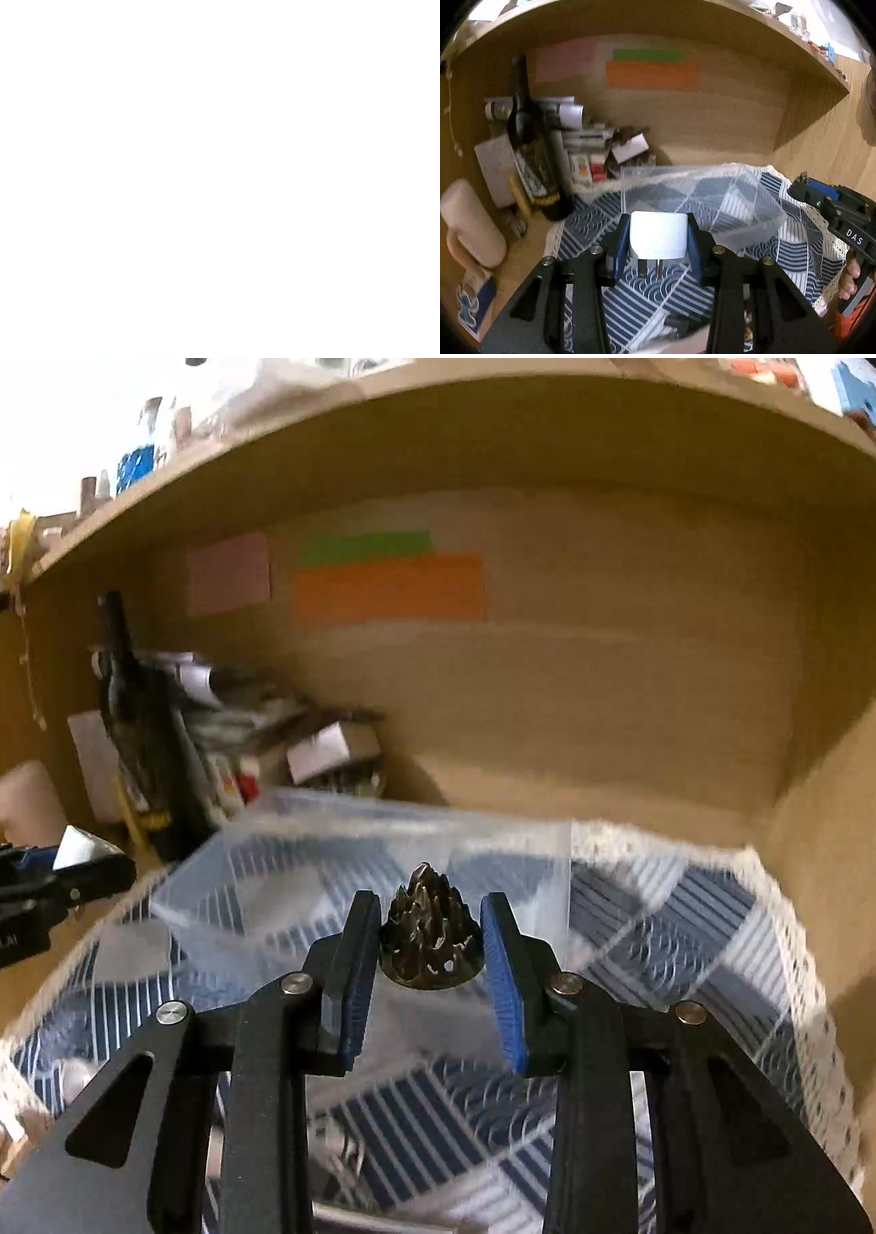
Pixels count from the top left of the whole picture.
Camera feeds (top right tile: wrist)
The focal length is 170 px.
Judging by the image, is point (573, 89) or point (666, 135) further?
point (666, 135)

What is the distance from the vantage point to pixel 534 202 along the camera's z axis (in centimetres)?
27.4

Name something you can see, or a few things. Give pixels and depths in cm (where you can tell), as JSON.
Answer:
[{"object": "dark wine bottle", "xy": [530, 152], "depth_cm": 18.2}, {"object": "pink mug", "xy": [473, 223]}, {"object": "white plug adapter", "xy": [658, 235], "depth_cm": 9.9}, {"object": "clear plastic box", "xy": [748, 207]}]

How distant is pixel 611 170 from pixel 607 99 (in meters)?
0.158

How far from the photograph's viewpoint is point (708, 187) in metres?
0.376

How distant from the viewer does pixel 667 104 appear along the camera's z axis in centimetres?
35.9

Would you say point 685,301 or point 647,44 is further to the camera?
point 647,44

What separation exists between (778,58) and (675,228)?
1.625 feet

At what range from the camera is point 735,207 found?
1.069 feet

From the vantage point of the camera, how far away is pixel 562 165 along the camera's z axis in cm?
26.7

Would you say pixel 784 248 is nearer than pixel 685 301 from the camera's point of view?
No

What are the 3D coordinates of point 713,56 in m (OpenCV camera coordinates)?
(0.125, -0.271, 0.297)

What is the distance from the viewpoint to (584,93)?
0.314m

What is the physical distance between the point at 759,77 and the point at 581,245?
54.8cm

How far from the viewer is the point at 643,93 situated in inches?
13.29

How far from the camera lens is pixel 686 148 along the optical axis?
431mm

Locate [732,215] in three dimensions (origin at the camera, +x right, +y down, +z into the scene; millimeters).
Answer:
(149, 80, 306)

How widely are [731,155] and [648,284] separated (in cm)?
41.1
